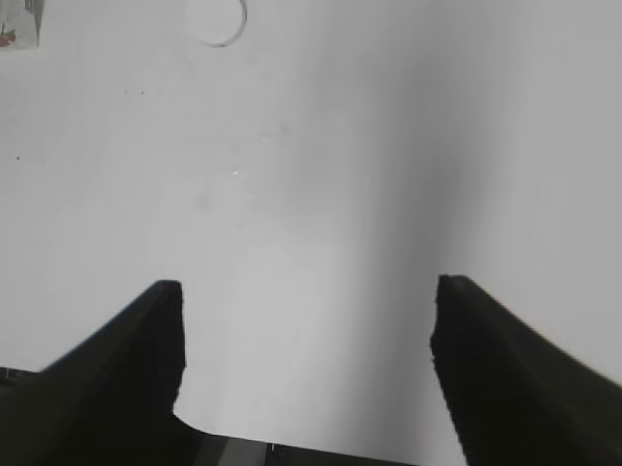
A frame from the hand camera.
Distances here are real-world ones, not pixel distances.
Query: How far is it from the point at column 140, row 135 over to the point at column 603, row 328?
Result: about 34.7 cm
Query: How far is it from the point at column 64, row 222 over to the point at column 210, row 222?
Result: about 10.4 cm
Query: How far is it from the point at column 312, row 153 over to the point at column 135, row 77?
Result: about 13.1 cm
Query: From where this photo was taken, how far away is the point at column 140, row 135?
Result: about 35.4 cm
Query: How much distance separates the camera from the point at column 552, row 78?
Result: about 33.4 cm
Query: What's the depth to the point at column 312, row 153?
Result: about 35.2 cm
